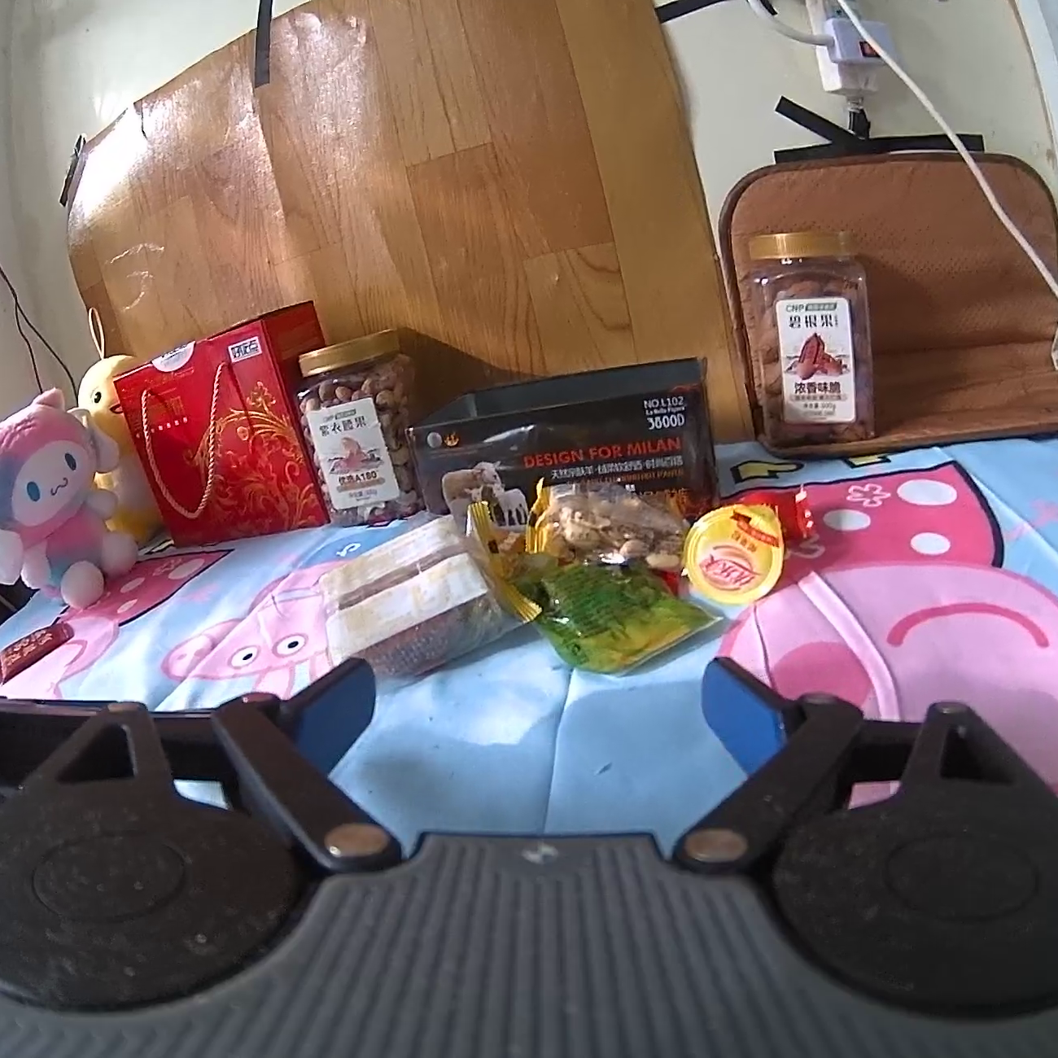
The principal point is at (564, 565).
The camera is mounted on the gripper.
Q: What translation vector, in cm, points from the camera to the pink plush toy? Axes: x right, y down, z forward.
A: -45.1, -1.7, 40.4
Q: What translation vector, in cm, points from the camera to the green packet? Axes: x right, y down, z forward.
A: 3.1, 4.1, 26.3
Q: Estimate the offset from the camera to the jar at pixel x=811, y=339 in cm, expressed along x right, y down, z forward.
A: 19.9, -13.5, 39.6
